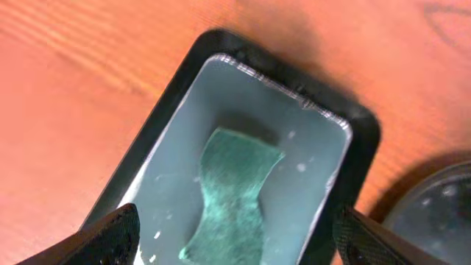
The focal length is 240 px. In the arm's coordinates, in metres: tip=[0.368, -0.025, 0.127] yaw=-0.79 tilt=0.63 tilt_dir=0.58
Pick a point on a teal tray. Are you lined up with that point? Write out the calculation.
Teal tray: pixel (185, 96)
Spot straight below the gripper: (217, 193)
Gap right in the picture ≈ -0.032 m
Gap up in the picture ≈ 0.090 m
Picture right, in the arm's axes = (cos(yaw), sin(yaw)) = (cos(-0.79), sin(-0.79)) = (0.704, -0.710)
Picture up, in the arm's axes = (-sin(yaw), cos(yaw)) = (0.710, 0.704)
Move = gap right · picture right + gap up · picture up = -0.032 · (0.704, -0.710) + 0.090 · (0.710, 0.704) = (0.041, 0.086) m
Goal = tip + move = (0.368, -0.025) + (0.041, 0.086) = (0.409, 0.061) m
Distance to move = √(0.041² + 0.086²) = 0.095 m
Lined up (within 0.02 m)? 0.095 ≥ 0.02, so no
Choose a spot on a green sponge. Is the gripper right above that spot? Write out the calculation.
Green sponge: pixel (232, 194)
Spot straight below the gripper: (217, 193)
Gap right in the picture ≈ 0.012 m
Gap up in the picture ≈ -0.001 m
Picture right, in the arm's axes = (cos(yaw), sin(yaw)) = (cos(-0.79), sin(-0.79)) = (0.704, -0.710)
Picture up, in the arm's axes = (-sin(yaw), cos(yaw)) = (0.710, 0.704)
Move = gap right · picture right + gap up · picture up = 0.012 · (0.704, -0.710) + (-0.001) · (0.710, 0.704) = (0.008, -0.009) m
Goal = tip + move = (0.368, -0.025) + (0.008, -0.009) = (0.376, -0.034) m
Distance to move = √(0.008² + (-0.009)²) = 0.012 m
Lined up (within 0.02 m)? 0.012 < 0.02, so yes
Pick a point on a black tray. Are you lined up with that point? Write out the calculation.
Black tray: pixel (193, 75)
Spot straight below the gripper: (217, 193)
Gap right in the picture ≈ -0.025 m
Gap up in the picture ≈ 0.110 m
Picture right, in the arm's axes = (cos(yaw), sin(yaw)) = (cos(-0.79), sin(-0.79)) = (0.704, -0.710)
Picture up, in the arm's axes = (-sin(yaw), cos(yaw)) = (0.710, 0.704)
Move = gap right · picture right + gap up · picture up = -0.025 · (0.704, -0.710) + 0.110 · (0.710, 0.704) = (0.060, 0.095) m
Goal = tip + move = (0.368, -0.025) + (0.060, 0.095) = (0.428, 0.070) m
Distance to move = √(0.060² + 0.095²) = 0.112 m
Lined up (within 0.02 m)? 0.112 ≥ 0.02, so no
